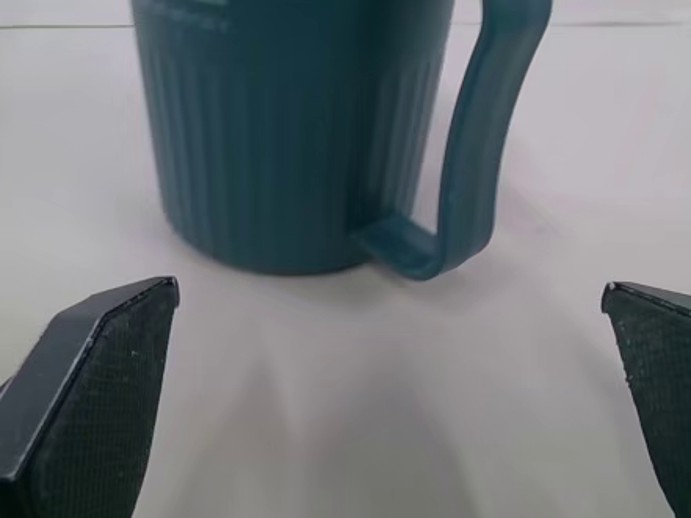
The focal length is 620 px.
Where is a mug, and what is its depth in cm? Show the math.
Location: (282, 75)
Edges: (144, 84), (520, 84)
Apparent span = 520 - 144 = 376 px
True span ≈ 8.5 cm
Distance from the camera = focal length · true span / apparent span = 620 · 8.5 / 376 = 14.0 cm
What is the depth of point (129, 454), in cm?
7.8
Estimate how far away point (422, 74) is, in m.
0.142
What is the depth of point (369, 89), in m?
0.135
